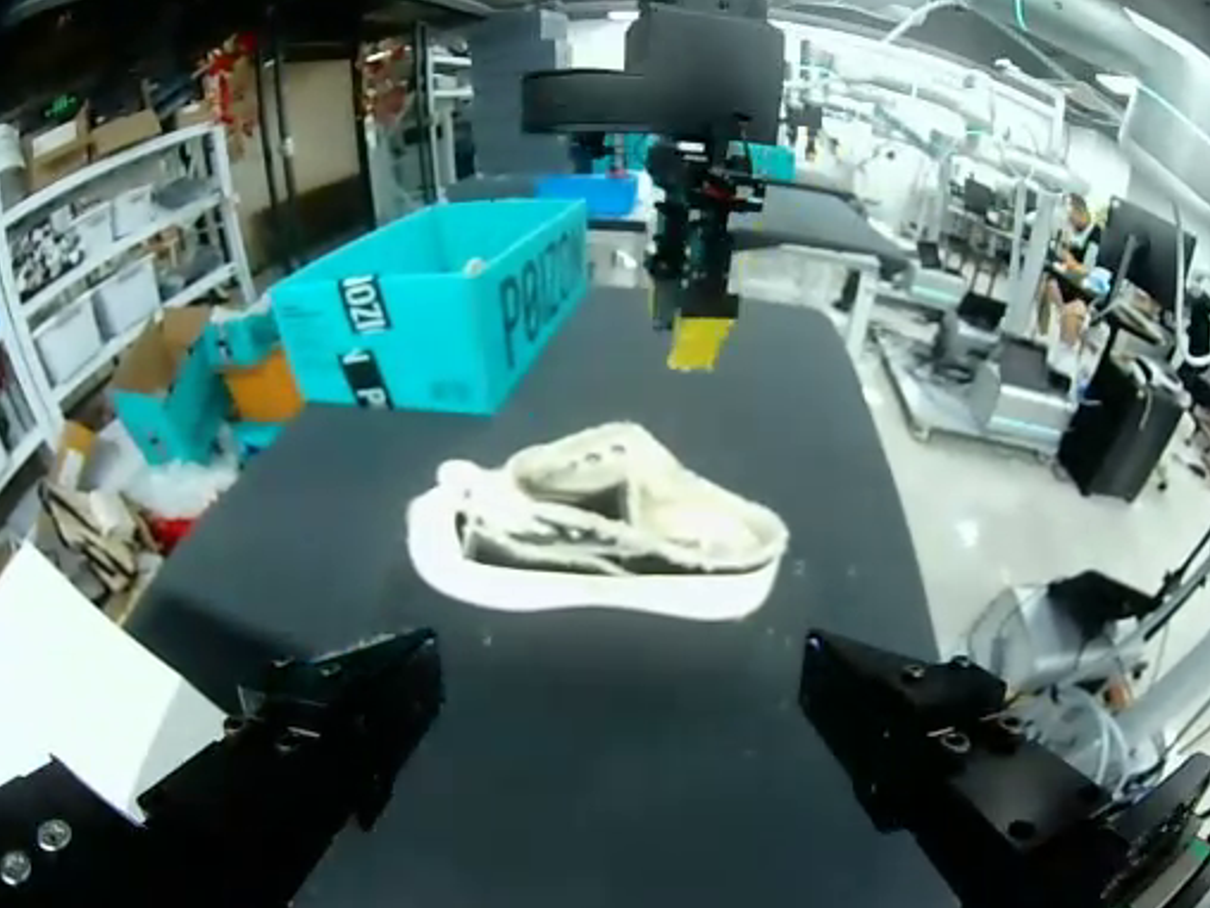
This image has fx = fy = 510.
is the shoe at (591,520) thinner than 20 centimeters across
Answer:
Yes.
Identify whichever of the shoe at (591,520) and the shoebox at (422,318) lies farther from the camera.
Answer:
The shoebox.
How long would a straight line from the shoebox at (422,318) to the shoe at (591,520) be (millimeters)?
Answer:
308 millimeters.
